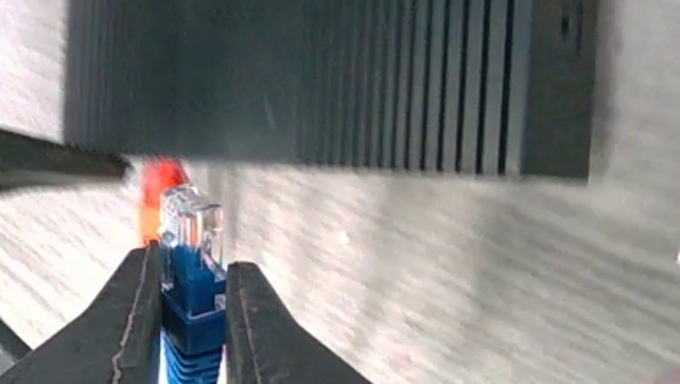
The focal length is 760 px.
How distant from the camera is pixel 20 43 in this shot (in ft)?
0.927

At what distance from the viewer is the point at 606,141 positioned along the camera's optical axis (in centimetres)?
15.7

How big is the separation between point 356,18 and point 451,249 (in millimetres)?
58

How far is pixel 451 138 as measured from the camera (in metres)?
0.142

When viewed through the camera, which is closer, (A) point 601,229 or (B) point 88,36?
(A) point 601,229

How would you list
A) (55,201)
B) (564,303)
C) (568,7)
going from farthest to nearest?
(55,201) > (564,303) > (568,7)

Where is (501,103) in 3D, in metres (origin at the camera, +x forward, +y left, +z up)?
(0.137, -0.027, 0.015)

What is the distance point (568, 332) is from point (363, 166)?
0.055 m

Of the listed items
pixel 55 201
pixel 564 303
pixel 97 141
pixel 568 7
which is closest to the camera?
pixel 568 7

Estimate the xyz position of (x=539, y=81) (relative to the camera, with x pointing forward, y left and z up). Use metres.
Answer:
(0.138, -0.033, 0.019)

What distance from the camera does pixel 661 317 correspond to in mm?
155

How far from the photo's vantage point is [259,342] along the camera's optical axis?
98 millimetres

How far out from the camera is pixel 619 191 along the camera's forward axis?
0.157 metres

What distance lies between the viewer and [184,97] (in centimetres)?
18.2

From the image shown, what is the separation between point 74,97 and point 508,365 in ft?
0.436

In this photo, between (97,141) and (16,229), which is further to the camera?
(16,229)

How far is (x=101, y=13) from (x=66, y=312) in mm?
129

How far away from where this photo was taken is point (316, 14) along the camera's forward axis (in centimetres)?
15.9

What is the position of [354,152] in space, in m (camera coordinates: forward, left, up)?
(0.155, -0.002, 0.008)

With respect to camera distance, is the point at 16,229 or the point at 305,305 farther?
the point at 16,229

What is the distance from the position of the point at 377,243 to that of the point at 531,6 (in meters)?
0.076

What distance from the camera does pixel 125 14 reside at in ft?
0.639

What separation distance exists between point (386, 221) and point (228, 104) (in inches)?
1.89
